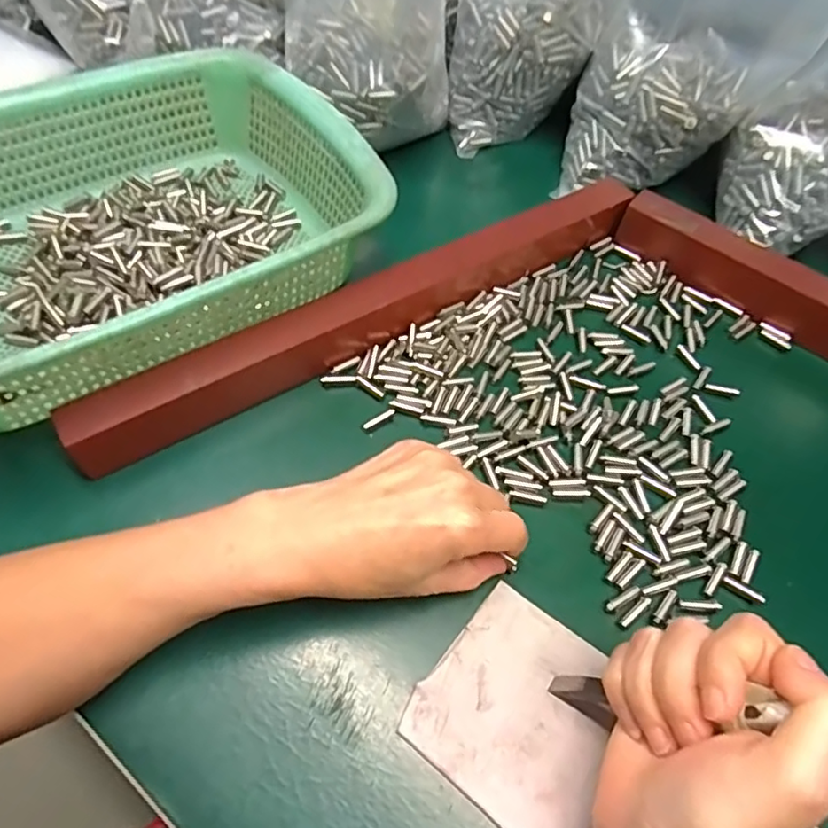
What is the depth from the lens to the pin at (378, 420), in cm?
35.9
